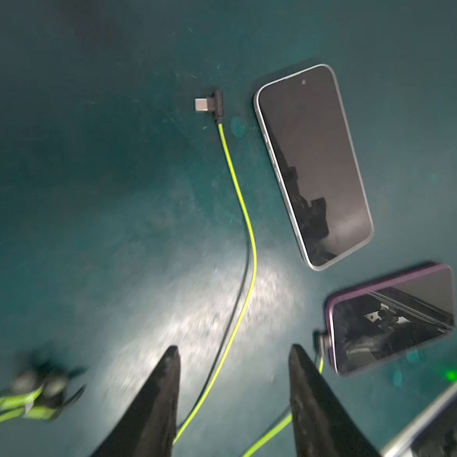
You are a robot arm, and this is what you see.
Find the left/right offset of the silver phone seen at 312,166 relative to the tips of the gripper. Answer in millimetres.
64 right
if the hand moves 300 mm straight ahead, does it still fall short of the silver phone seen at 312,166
No.
